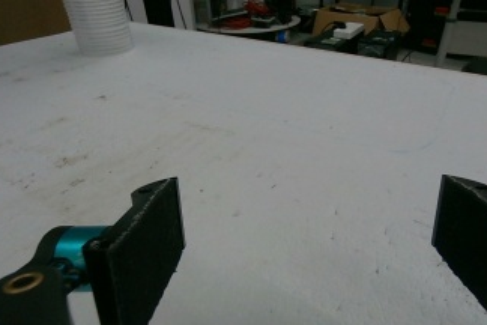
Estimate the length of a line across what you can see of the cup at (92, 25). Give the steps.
Actual size ≈ 6.9 cm
Opposite edges: (72, 30), (127, 19)
Apparent size = √((127 − 72)² + (30 − 19)²) = 56 px
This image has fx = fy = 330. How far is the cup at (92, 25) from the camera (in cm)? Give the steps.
Distance from the camera = focal length × actual size ÷ apparent size = 330 × 6.9 ÷ 56 = 40.7 cm
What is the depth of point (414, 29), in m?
2.450
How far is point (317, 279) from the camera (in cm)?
15.0
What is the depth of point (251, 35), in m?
2.550
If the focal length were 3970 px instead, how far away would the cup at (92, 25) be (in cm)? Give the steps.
Distance from the camera = focal length × actual size ÷ apparent size = 3970 × 6.9 ÷ 56 = 489.2 cm
